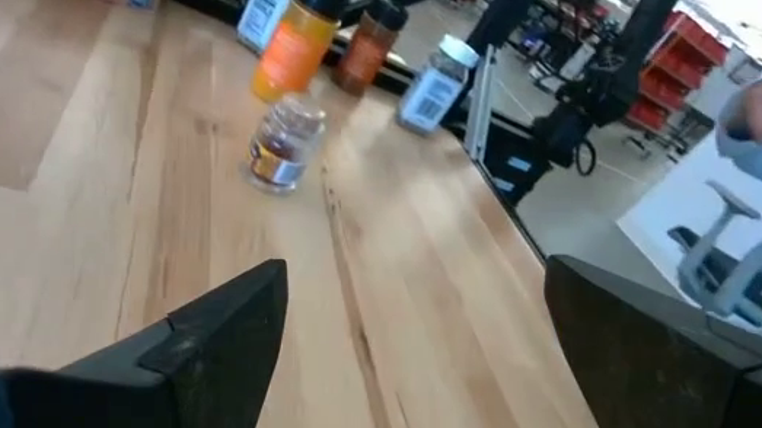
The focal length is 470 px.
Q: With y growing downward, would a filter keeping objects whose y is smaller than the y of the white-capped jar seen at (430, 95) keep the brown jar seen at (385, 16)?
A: Yes.
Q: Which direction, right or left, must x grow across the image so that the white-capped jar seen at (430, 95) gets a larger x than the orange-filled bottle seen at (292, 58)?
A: Right.
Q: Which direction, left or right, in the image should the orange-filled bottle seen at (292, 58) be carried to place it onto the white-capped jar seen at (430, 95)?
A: Right.
